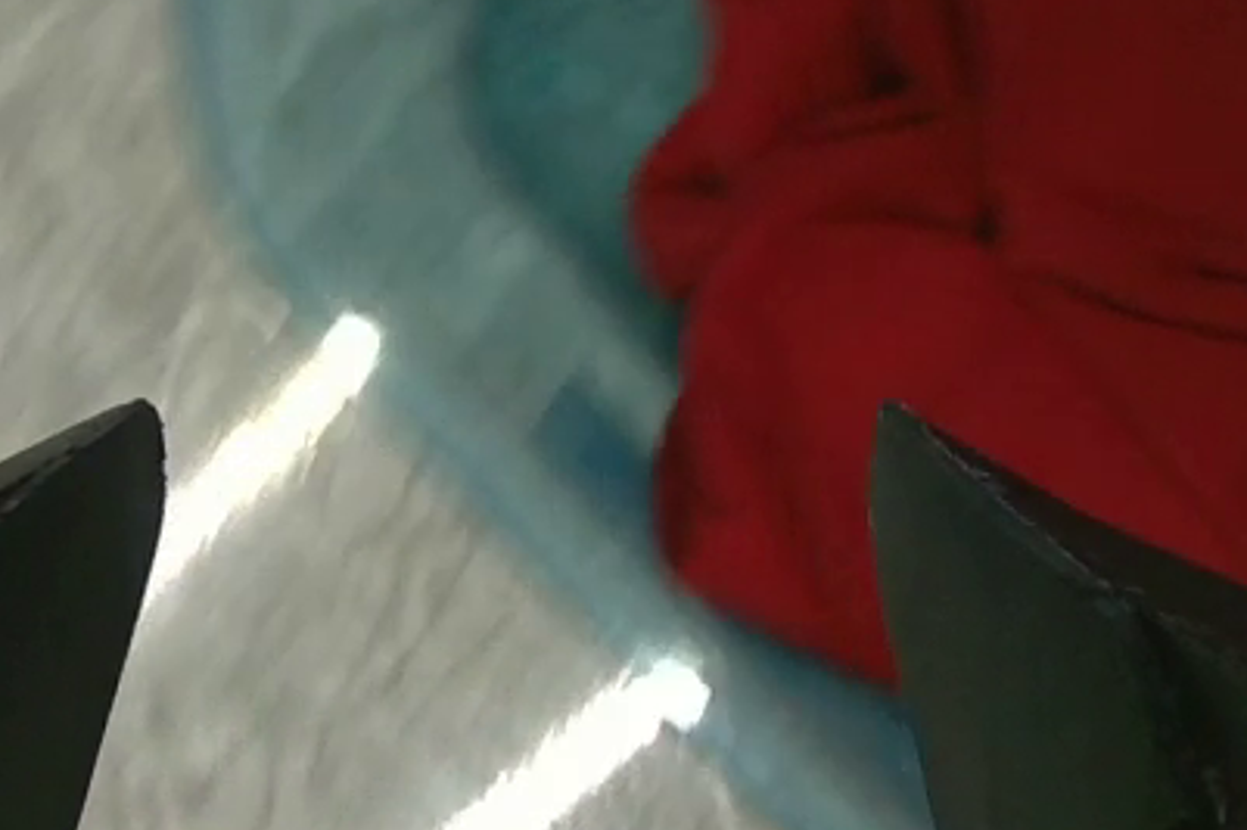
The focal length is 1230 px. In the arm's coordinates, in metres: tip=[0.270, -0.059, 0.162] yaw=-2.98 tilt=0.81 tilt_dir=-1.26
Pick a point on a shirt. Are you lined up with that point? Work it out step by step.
Shirt: at (1093, 82)
Spot straight below the gripper: (643, 322)
Gap right in the picture ≈ 0.094 m
Gap up in the picture ≈ 0.054 m
Picture right, in the arm's axes = (cos(yaw), sin(yaw)) = (cos(-2.98), sin(-2.98)) = (-0.987, -0.161)
Picture up, in the arm's axes = (-sin(yaw), cos(yaw)) = (0.161, -0.987)
Move = gap right × picture right + gap up × picture up = 0.094 × (-0.987, -0.161) + 0.054 × (0.161, -0.987) = (-0.084, -0.068) m
Goal = tip + move = (0.270, -0.059) + (-0.084, -0.068) = (0.186, -0.127) m
Distance to move = √((-0.084)² + (-0.068)²) = 0.108 m
Lined up (within 0.02 m)? 0.108 ≥ 0.02, so no
